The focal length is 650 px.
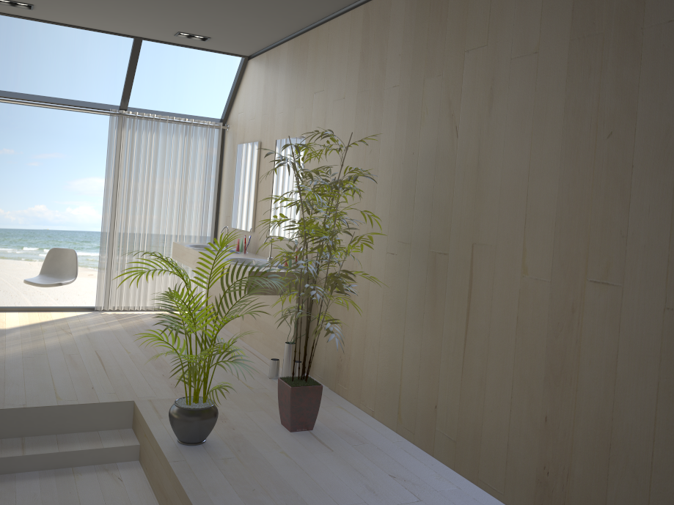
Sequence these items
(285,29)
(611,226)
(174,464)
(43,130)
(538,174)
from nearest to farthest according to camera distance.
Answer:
1. (611,226)
2. (538,174)
3. (174,464)
4. (285,29)
5. (43,130)

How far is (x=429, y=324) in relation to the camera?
3644mm

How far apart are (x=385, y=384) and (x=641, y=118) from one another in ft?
7.28

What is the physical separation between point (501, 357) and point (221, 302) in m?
1.50

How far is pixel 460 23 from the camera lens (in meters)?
3.46

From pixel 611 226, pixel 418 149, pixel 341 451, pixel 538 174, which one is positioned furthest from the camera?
pixel 418 149

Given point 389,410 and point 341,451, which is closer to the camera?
point 341,451

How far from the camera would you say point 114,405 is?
13.2 ft

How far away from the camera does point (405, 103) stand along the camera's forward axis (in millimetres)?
3917

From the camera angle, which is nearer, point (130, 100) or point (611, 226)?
point (611, 226)

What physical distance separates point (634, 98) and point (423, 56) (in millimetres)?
1531

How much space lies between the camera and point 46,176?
51.5 ft

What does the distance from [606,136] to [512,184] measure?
559mm

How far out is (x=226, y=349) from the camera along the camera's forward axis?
11.4ft

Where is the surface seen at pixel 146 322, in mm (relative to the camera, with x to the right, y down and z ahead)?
(-1884, 685, 6441)

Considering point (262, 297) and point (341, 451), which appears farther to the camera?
point (262, 297)

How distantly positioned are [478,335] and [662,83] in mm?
1452

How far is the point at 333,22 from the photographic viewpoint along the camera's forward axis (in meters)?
4.84

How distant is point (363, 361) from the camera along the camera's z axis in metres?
4.28

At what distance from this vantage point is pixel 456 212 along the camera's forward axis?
345cm

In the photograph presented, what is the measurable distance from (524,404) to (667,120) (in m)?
1.37

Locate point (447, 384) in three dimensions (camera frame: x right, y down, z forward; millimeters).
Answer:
(582, 691, 3487)

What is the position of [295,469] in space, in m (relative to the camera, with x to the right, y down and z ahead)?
(-0.20, 1.06, 3.26)
